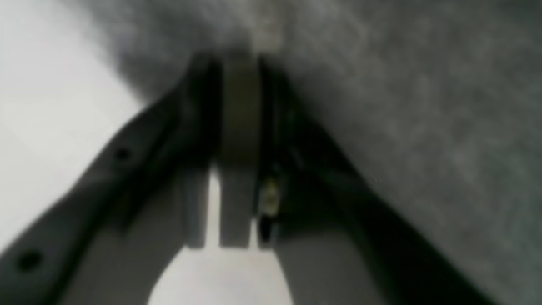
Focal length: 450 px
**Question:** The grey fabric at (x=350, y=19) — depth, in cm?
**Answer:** around 12.7 cm

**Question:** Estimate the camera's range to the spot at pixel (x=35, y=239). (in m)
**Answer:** around 0.064 m

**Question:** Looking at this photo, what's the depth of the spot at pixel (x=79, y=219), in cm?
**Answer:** around 6.8 cm

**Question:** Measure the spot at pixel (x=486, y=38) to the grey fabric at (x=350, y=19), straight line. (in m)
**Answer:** around 0.039 m

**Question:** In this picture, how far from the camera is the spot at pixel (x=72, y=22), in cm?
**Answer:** around 11.2 cm

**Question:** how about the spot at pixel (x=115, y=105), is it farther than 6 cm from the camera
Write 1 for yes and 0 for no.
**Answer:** 1

